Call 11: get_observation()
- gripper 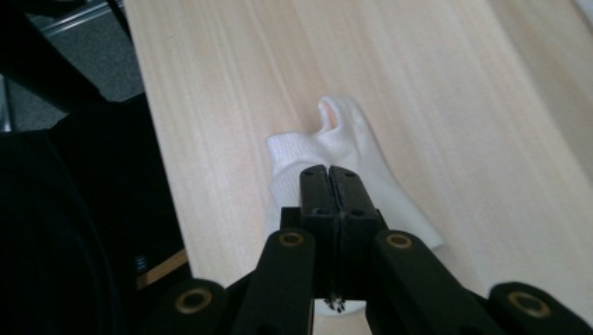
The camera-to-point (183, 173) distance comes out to 7.0 in.
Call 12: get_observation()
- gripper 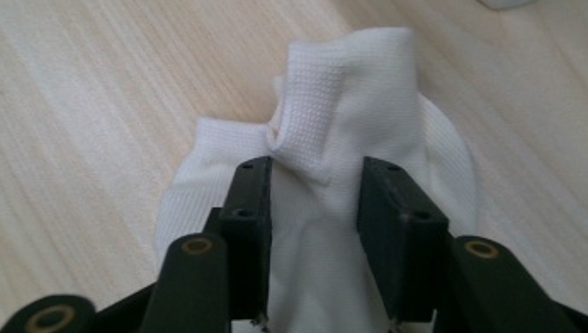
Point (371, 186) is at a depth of 3.4 in.
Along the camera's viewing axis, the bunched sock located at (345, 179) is 3.7 in out.
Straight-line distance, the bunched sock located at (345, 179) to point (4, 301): 4.5 in.
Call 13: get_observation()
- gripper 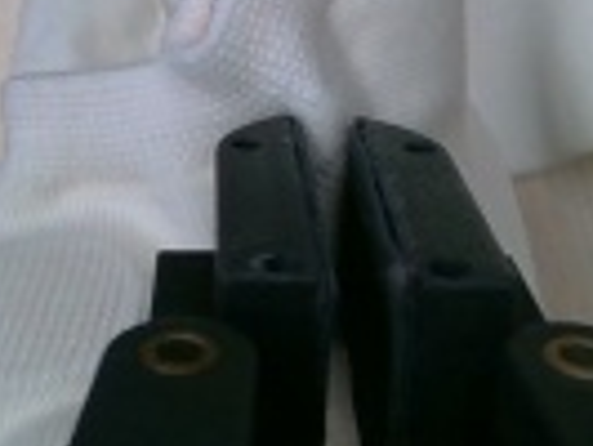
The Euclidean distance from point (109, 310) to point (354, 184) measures 1.1 in.
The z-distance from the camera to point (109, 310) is 3.9 in.
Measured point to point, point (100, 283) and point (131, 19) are 3.9 in apart.
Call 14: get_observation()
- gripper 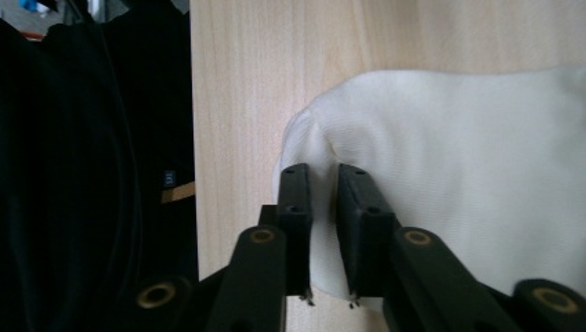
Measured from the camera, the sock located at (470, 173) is 4.3 in away.
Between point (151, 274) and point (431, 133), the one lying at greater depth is point (151, 274).
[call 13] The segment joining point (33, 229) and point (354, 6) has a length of 1.7 in.
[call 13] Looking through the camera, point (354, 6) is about 4.2 in away.
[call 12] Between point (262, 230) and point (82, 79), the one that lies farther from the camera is point (82, 79).
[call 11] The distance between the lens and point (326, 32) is 7.2 in.
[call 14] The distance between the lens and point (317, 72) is 5.1 in.
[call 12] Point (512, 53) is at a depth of 4.7 in.
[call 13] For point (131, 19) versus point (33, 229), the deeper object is point (131, 19).
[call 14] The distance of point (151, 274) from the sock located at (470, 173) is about 9.3 in.
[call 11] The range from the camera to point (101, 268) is 9.5 in.
